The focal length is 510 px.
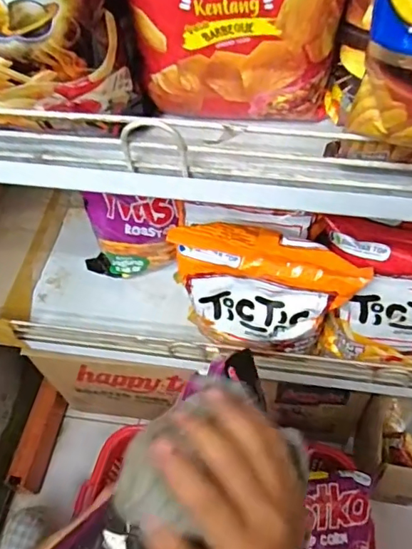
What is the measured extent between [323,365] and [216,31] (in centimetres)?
39.0

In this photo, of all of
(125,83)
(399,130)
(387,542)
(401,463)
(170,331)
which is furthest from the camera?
(387,542)

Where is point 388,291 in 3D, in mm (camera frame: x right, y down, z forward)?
(169, 17, 465)

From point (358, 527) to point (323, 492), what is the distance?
0.06 metres

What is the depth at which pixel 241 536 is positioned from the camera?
28.8 cm

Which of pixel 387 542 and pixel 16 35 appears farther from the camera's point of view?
pixel 387 542

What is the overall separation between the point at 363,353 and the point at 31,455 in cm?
65.6

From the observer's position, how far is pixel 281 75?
1.139ft

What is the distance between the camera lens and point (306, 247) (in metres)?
0.45

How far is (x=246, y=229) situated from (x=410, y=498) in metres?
0.59

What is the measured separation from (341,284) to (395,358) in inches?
5.56

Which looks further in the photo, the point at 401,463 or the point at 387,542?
the point at 387,542

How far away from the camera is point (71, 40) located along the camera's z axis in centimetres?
30.1

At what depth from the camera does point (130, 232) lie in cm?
60.0

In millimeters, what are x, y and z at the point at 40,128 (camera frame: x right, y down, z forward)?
(-116, -102, 368)

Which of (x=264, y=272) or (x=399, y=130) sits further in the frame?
(x=264, y=272)

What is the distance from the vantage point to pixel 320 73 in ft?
1.17

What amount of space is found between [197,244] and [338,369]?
0.823 feet

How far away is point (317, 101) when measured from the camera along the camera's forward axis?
14.87 inches

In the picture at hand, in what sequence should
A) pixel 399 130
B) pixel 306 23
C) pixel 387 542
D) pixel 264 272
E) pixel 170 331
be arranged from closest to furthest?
1. pixel 399 130
2. pixel 306 23
3. pixel 264 272
4. pixel 170 331
5. pixel 387 542

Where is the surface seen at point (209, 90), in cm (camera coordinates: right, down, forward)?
(0.3, -12.9, 36.5)

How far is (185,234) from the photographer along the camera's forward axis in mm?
452

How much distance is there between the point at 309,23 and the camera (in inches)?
12.33
